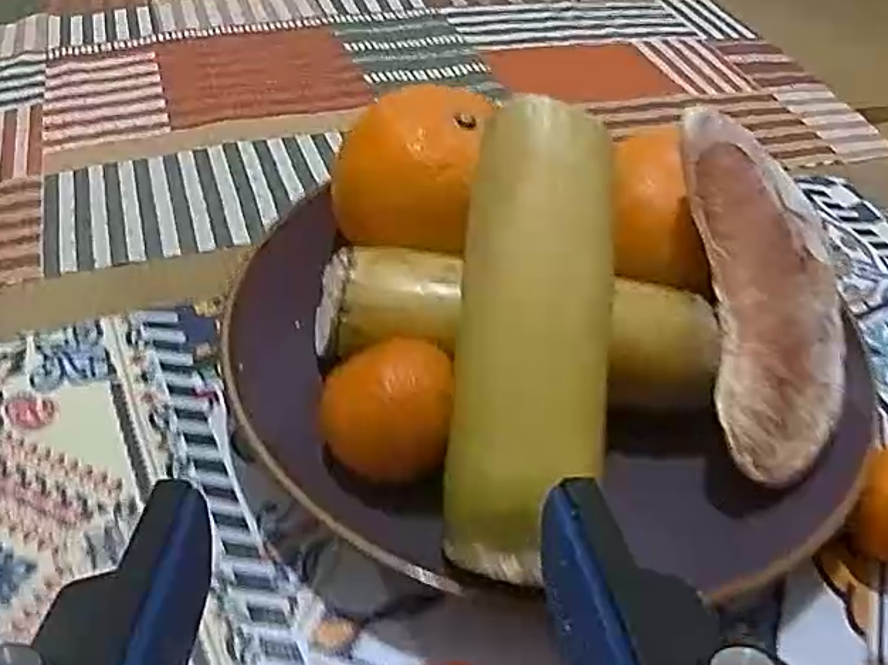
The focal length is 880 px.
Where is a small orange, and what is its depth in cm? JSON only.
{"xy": [382, 413], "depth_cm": 20.5}
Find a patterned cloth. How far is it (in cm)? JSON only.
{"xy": [51, 98], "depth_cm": 75.1}
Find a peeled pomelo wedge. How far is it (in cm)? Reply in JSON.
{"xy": [769, 265], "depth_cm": 22.4}
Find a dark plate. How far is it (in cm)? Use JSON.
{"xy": [698, 521], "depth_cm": 21.2}
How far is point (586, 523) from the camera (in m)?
0.102
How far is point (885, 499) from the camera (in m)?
0.202
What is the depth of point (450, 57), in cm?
83.5
